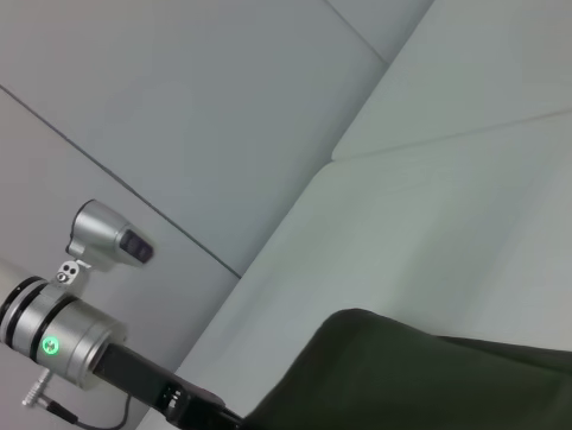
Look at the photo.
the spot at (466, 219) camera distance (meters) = 0.619
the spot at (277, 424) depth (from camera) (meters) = 0.598
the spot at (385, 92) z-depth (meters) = 1.007
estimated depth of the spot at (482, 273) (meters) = 0.551
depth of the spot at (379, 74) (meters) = 1.095
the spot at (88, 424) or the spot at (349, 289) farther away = spot at (88, 424)
